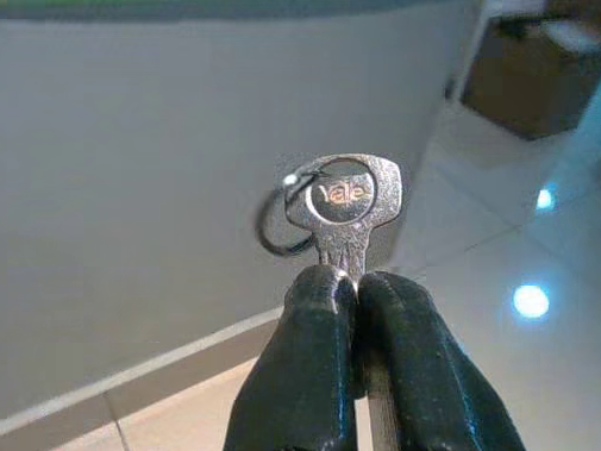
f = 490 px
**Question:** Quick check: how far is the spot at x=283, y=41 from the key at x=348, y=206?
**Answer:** 479 millimetres

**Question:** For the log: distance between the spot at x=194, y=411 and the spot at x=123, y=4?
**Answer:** 630 millimetres

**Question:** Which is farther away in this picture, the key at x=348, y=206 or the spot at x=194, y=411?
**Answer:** The spot at x=194, y=411

